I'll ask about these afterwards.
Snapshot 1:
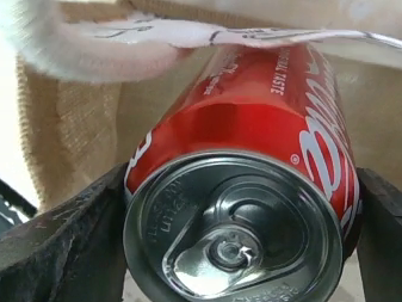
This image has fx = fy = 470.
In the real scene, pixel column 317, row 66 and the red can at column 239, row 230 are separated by 3.6 inches, point to point.
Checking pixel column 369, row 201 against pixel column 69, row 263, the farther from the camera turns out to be pixel column 369, row 201.
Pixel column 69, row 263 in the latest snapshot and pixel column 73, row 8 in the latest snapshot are 6.2 inches apart.
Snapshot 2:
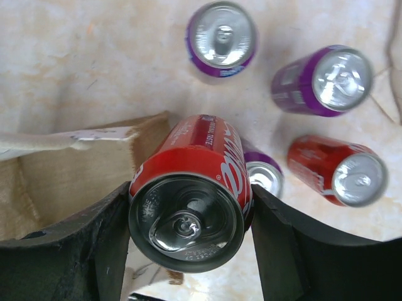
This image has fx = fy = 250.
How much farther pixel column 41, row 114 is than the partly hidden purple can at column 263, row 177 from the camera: 3.8 inches.
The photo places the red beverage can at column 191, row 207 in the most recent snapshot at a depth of 4.4 inches.
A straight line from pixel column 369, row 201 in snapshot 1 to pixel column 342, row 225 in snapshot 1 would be 0.4 inches long.
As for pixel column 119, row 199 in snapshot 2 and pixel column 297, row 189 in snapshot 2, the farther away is pixel column 297, row 189 in snapshot 2.
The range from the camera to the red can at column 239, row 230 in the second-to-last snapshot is 4.4 inches.
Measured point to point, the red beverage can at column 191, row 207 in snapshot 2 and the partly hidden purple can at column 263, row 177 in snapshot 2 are 5.2 inches apart.
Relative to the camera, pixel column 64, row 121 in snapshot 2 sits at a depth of 12.9 inches.
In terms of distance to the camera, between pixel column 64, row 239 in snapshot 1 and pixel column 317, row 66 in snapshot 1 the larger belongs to pixel column 317, row 66 in snapshot 1.
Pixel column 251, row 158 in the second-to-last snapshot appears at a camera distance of 4.2 inches.
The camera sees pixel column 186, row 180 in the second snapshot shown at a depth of 4.2 inches.
